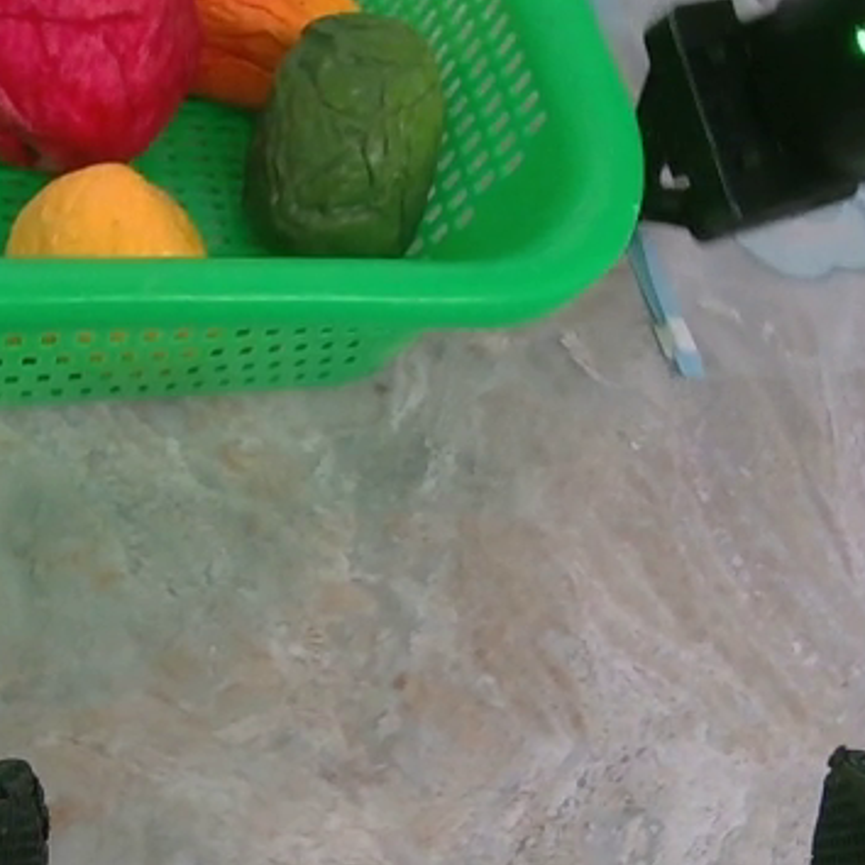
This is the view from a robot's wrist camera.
The red ball: how far in front of the fingers, along the direction the hand points? Measure in meters. Number only.
Answer: 0.195
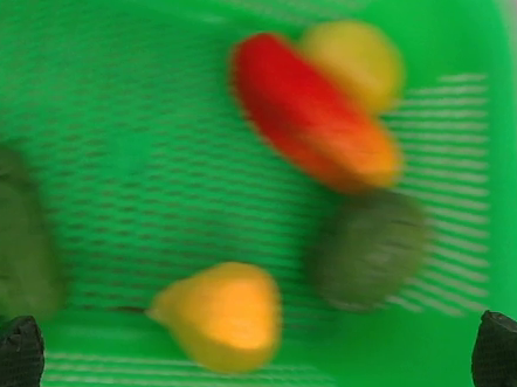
The green basket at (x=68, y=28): how far in front of the fingers, along the direction the hand points? Measure in meters. Number only.
Answer: 0.196
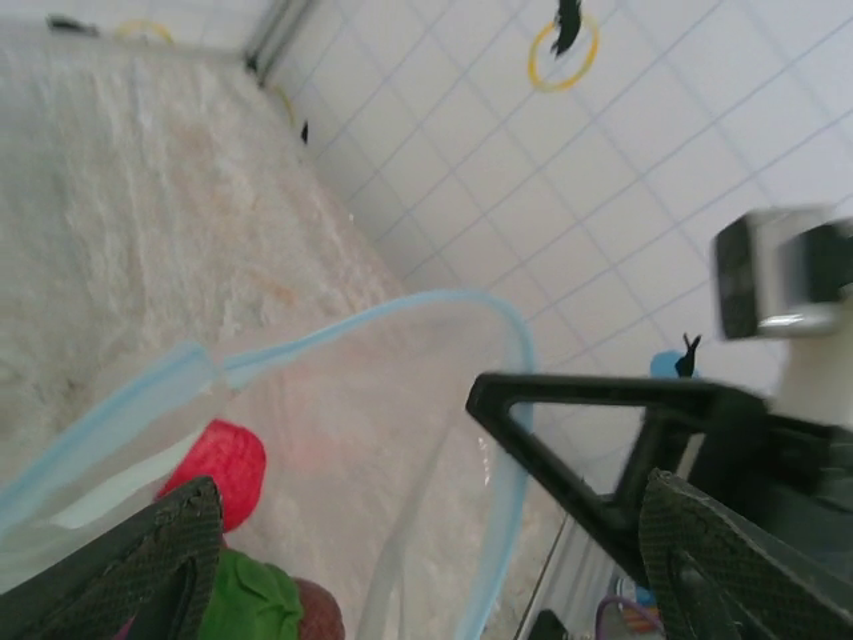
The rough red toy ball at (x=229, y=454): how far in front of the fingers, along the direction the hand points? Measure in meters. Number only.
Answer: 0.178
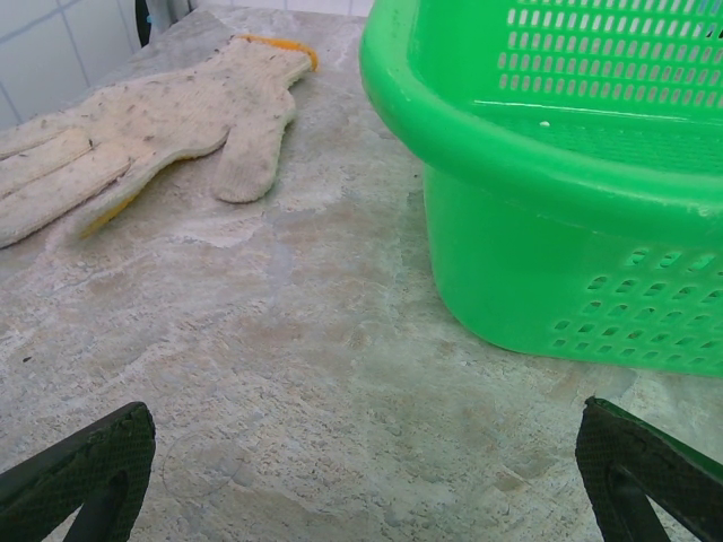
The green plastic basket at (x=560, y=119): how far in front of the fingers, along the direction the hand points? Measure in meters. Number only.
Answer: 0.229
